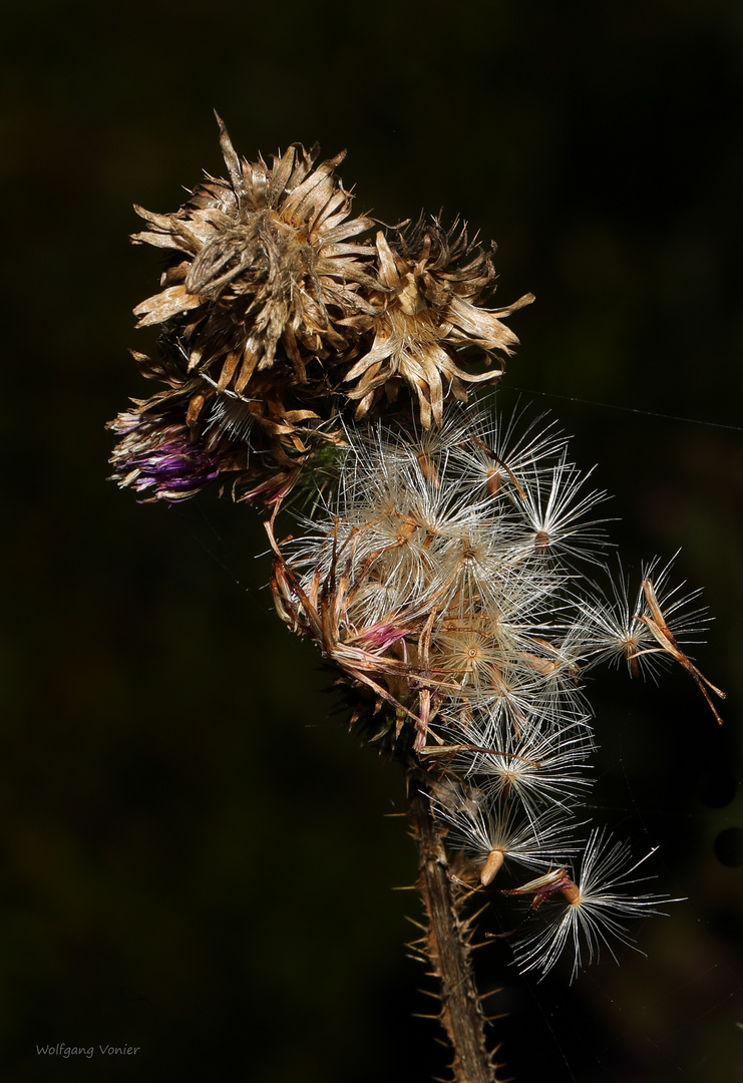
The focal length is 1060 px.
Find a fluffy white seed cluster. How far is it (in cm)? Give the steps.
Location: (485, 646)
Opposite edges: (403, 429), (594, 953)
Size in pixels = sqrt((594 - 403)**2 + (953 - 429)**2) = 558 px
True size ~ 5.3 cm
Depth = focal length * true size / size in pixels = 1060 * 5.3 / 558 = 10.1 cm
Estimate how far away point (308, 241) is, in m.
0.086
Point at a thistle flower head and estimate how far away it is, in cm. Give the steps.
Location: (434, 583)
Opposite edges: (340, 452), (548, 726)
Size in pixels = sqrt((548 - 340)**2 + (726 - 452)**2) = 344 px
True size ~ 3.2 cm
Depth = focal length * true size / size in pixels = 1060 * 3.2 / 344 = 9.9 cm
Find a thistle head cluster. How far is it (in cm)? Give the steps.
Location: (403, 517)
Opposite edges: (221, 127), (624, 940)
Size in pixels = sqrt((624 - 221)**2 + (940 - 127)**2) = 907 px
True size ~ 8.2 cm
Depth = focal length * true size / size in pixels = 1060 * 8.2 / 907 = 9.6 cm
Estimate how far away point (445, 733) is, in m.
0.098
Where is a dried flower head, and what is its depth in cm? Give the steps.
Location: (261, 267)
Opposite edges: (210, 375), (318, 149)
Size in pixels = sqrt((318 - 210)**2 + (375 - 149)**2) = 250 px
True size ~ 2.0 cm
Depth = focal length * true size / size in pixels = 1060 * 2.0 / 250 = 8.5 cm
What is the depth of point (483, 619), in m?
0.099
